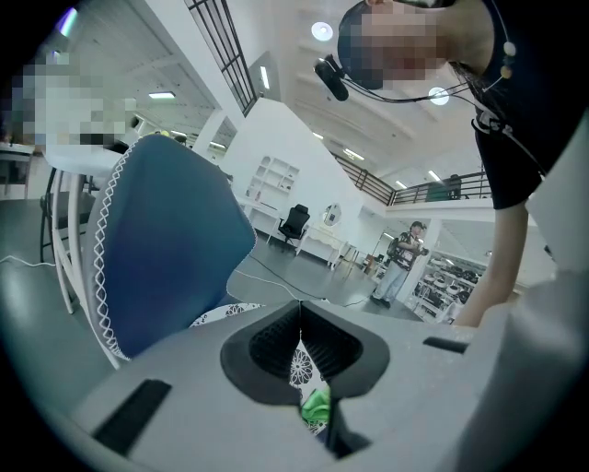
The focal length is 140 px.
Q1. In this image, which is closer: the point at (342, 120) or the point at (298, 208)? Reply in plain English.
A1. The point at (298, 208) is nearer the lens.

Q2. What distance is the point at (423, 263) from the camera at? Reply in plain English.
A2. It's about 2.85 m away.

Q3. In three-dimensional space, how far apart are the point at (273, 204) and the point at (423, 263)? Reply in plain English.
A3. Straight line: 4.18 m.

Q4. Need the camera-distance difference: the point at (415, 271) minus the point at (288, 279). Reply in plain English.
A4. By about 1.20 m.

